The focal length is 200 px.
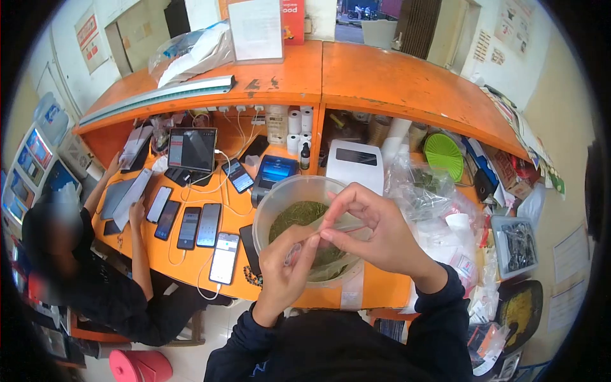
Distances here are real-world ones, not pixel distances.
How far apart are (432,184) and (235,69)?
2.365 feet

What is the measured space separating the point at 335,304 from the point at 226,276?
33.3 cm

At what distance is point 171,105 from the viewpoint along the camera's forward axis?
1.289 ft

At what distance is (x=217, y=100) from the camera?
393mm

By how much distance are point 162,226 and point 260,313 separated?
1.947 ft

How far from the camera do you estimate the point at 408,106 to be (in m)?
0.358

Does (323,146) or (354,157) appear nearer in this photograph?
(354,157)

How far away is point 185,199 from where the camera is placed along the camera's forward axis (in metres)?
0.668

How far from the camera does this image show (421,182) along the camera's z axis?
1.916 feet

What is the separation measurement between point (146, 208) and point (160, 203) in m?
0.083

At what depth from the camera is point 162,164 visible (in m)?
0.736

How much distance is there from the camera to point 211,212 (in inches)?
25.27

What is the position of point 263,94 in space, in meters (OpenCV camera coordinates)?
(-0.081, -0.202, 0.380)

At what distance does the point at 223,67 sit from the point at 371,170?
535mm

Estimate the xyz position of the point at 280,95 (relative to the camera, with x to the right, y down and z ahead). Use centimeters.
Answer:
(-4.3, -19.9, 38.1)

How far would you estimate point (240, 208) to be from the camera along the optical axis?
65.6 centimetres

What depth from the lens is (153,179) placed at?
0.711 m

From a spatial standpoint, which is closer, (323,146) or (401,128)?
(401,128)

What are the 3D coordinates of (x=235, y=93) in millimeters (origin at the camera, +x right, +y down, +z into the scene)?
(-145, -213, 381)

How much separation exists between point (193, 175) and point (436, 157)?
1061 millimetres
